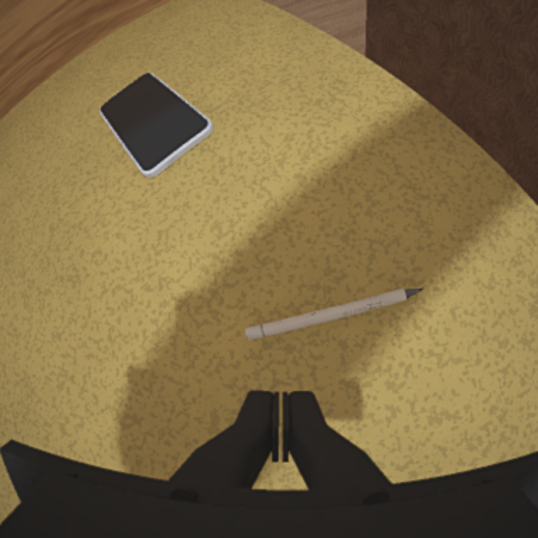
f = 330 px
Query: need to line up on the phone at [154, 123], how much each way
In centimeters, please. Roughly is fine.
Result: 11cm left, 16cm up
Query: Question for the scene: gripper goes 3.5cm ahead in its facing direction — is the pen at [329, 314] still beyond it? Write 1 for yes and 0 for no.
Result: 1
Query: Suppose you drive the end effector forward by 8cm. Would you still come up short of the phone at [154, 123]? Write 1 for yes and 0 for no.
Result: 1
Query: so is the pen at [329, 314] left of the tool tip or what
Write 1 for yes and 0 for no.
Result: 0
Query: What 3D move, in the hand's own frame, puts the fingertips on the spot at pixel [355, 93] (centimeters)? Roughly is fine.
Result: 6cm right, 18cm up, 15cm forward
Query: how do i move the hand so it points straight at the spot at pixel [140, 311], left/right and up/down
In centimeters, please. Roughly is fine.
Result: 9cm left, 1cm up
